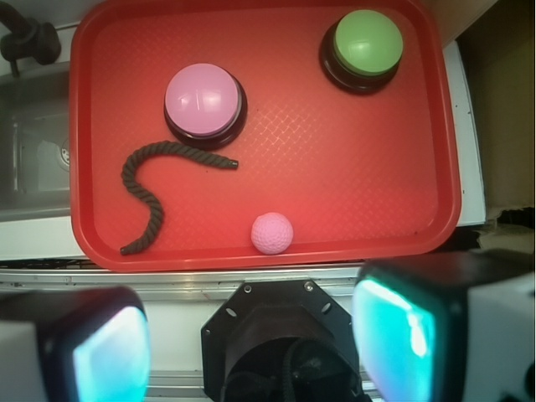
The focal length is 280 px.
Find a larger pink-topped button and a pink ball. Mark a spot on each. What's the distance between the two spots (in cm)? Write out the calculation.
Larger pink-topped button: at (202, 99), depth ≈ 26.1 cm
Pink ball: at (272, 231), depth ≈ 26.8 cm
Difference in the image plane ≈ 14.3 cm
Depth difference = 26.8 − 26.1 = 0.7 cm
Straight-line distance = √(difference in the image plane² + depth difference²) = √(14.3² + 0.7²) = 14.3 cm
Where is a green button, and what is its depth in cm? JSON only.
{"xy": [368, 41], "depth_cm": 27.0}
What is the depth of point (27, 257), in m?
0.29
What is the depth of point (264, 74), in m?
0.30
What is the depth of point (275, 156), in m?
0.29
